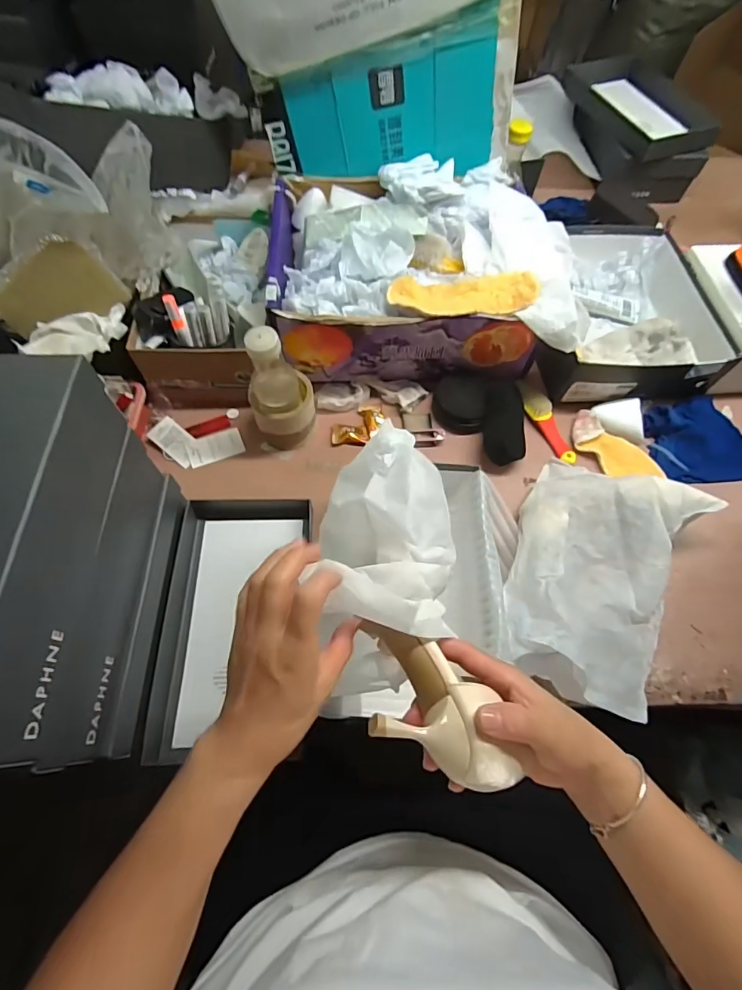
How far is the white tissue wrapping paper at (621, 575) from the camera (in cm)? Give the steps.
Edges: (653, 477), (568, 701)
Actual size across the view ≈ 29.3 cm
Size in the image = √((653 - 568)² + (701 - 477)²) = 240 px
Focal length ≈ 450 px
Distance from the camera = focal length × actual size / size in the image = 450 × 29.3 / 240 = 54.9 cm
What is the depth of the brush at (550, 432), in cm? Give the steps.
Edges: (529, 391), (565, 463)
Actual size across the view ≈ 12.1 cm
Size in the image = √((565 - 529)² + (463 - 391)²) = 80 px
Distance from the camera = focal length × actual size / size in the image = 450 × 12.1 / 80 = 68.1 cm
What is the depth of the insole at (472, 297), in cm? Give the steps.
Edges: (386, 298), (538, 294)
Actual size across the view ≈ 20.6 cm
Size in the image = √((538 - 386)² + (298 - 294)²) = 152 px
Distance from the camera = focal length × actual size / size in the image = 450 × 20.6 / 152 = 61.0 cm
